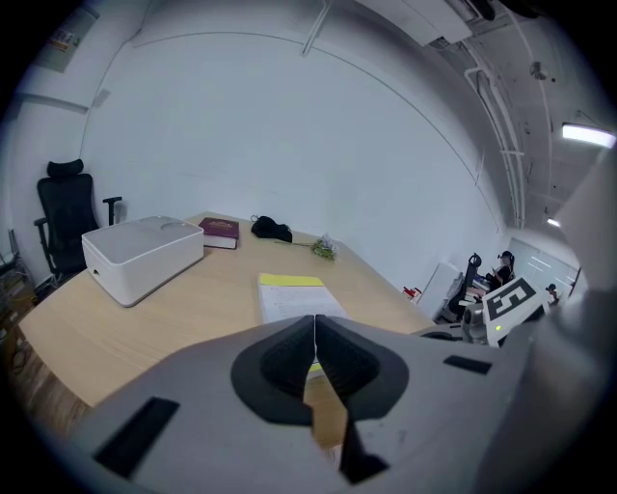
### Looking at this photo, what's the depth of point column 416, row 138?
[A] 94 cm [B] 200 cm [C] 44 cm [D] 21 cm
[A] 94 cm

### How far is point column 438, row 236 from me, looking through this camera?
[A] 141 cm [B] 199 cm
[A] 141 cm

### Compute the depth of point column 196, row 333 in camera coordinates.
[A] 35 cm [B] 17 cm
[B] 17 cm

### How far away does point column 405, row 303 sit from the point where this was shot?
[A] 47 cm [B] 84 cm
[A] 47 cm

